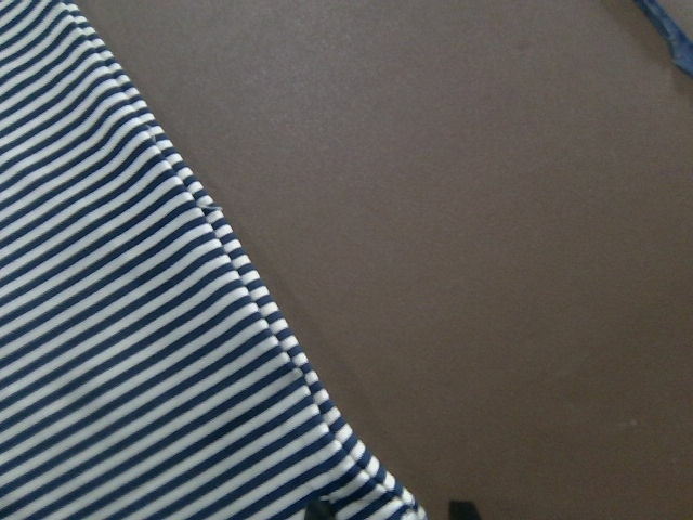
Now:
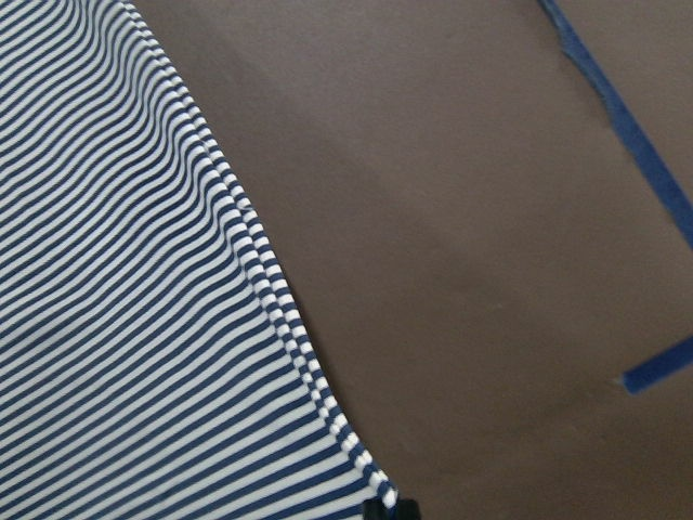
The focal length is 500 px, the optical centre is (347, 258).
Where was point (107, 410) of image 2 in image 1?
out of view
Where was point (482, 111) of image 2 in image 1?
[581, 143]
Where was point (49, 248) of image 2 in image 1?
out of view
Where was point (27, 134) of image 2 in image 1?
out of view
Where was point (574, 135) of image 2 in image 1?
out of view
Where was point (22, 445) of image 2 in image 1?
out of view
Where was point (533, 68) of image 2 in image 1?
[644, 87]
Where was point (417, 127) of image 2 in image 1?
[493, 166]
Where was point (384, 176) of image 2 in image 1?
[452, 234]
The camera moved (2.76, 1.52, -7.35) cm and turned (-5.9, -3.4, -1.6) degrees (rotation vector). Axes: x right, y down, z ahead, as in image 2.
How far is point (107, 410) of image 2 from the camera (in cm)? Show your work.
Match in image 1: out of view, so can't triangulate
Depth ≈ 23.3 cm
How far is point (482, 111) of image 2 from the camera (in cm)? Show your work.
Match in image 1: (581, 143)
Lens distortion: small
Corrected for the turn = (581, 143) rotated by (5.9, 3.4, 1.6) degrees = (630, 90)
Disparity in x = 630 − 482 = 148 px
Pixels from centre = 630 − 347 = 283 px
Depth = (focal length × move right − pixels from centre × move ahead) ÷ disparity = (500 × 2.76 − 283 × (-7.35)) ÷ 148 = (1380 − (-2080.05)) ÷ 148 = 3460.05 ÷ 148 = 23.4 cm
